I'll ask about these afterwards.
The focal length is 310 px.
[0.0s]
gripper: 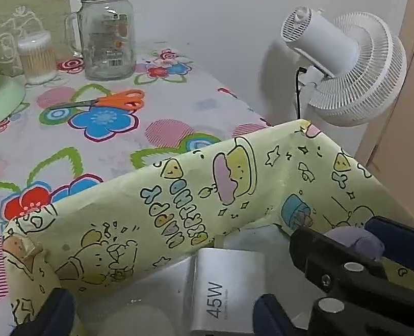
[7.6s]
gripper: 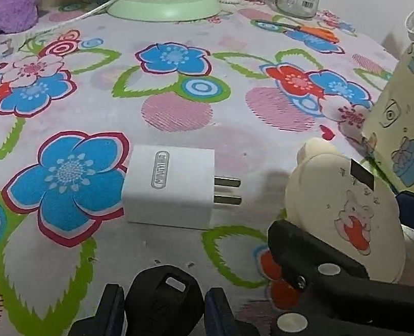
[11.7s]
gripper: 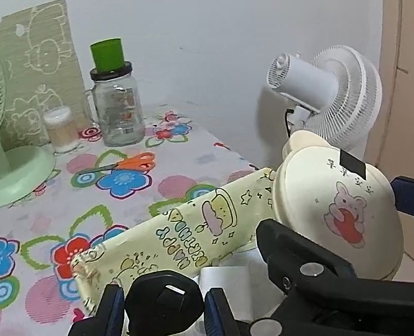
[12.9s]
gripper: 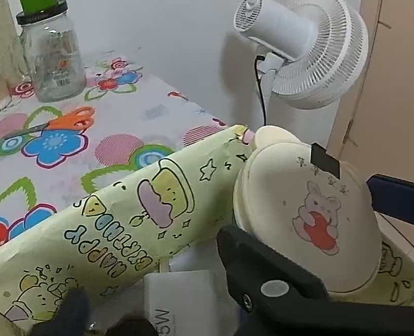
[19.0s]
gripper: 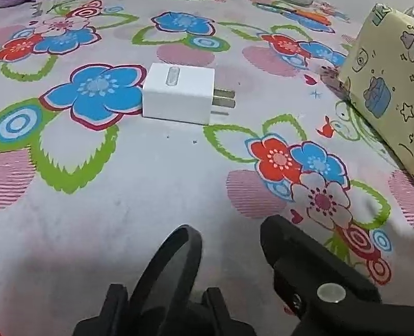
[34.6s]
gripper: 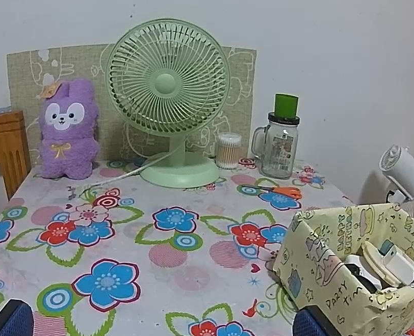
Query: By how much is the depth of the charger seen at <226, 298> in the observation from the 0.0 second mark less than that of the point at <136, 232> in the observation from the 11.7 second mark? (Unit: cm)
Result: 6.0
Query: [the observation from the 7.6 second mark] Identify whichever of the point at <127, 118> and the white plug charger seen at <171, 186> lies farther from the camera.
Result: point at <127, 118>
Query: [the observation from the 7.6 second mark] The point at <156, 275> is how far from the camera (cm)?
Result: 11.8
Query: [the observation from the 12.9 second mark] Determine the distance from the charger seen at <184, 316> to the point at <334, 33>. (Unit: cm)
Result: 59.6
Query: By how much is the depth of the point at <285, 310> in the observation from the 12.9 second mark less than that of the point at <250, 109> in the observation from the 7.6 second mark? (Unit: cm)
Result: 18.9
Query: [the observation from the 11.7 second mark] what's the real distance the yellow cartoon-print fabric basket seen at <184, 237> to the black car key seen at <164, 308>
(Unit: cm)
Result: 14.8
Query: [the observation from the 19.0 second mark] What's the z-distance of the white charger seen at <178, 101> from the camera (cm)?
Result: 19.8
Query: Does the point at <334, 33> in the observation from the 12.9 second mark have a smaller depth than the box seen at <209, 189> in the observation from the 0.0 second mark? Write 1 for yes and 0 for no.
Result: 0
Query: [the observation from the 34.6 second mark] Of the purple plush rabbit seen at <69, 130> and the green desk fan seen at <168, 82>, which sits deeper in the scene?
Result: purple plush rabbit
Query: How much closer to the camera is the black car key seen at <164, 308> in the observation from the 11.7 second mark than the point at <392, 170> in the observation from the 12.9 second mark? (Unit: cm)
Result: 98.7
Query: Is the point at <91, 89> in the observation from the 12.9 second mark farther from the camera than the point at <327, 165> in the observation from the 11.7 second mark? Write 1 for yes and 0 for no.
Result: 1
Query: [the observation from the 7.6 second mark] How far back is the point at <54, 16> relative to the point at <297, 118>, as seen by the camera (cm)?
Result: 15.9
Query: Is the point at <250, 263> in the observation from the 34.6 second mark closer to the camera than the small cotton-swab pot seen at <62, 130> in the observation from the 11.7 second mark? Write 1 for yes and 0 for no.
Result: 1
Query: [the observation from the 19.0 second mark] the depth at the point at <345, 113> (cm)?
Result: 25.9
